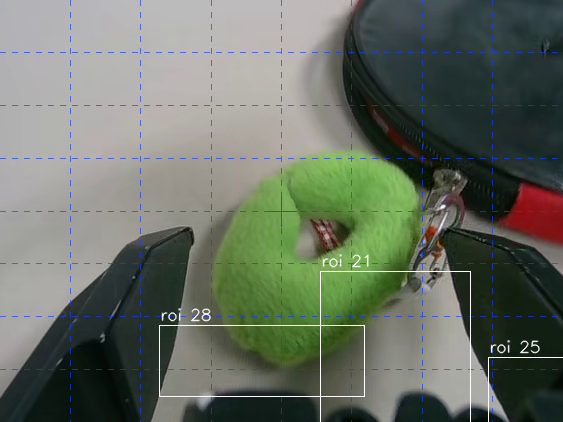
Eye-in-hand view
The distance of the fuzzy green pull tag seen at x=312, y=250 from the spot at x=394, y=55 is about 10.0 centimeters.
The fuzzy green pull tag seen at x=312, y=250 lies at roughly 13.8 centimeters from the camera.
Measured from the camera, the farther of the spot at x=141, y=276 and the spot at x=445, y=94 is the spot at x=445, y=94.
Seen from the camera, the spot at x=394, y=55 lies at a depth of 17.0 centimeters.
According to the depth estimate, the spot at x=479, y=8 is 19.0 centimeters from the camera.
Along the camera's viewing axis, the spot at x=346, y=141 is 17.2 centimeters out.
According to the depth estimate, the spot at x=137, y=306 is 6.6 centimeters from the camera.
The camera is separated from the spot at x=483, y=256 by 8.3 centimeters.
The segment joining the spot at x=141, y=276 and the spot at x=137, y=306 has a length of 0.6 centimeters.
